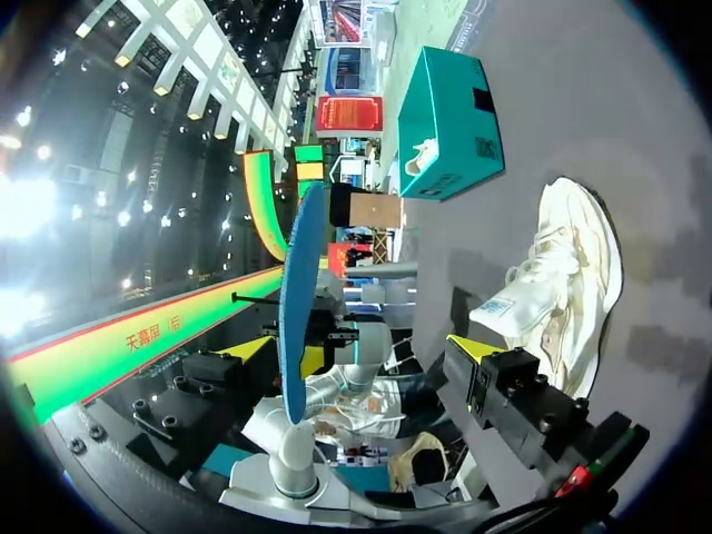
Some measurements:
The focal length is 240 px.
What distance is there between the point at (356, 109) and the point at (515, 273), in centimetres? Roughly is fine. ~764 cm
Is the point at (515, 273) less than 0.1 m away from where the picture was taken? No
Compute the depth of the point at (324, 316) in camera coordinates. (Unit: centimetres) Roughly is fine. ~33 cm
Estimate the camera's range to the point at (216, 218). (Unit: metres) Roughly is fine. ~5.80 m
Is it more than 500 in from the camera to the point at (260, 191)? No
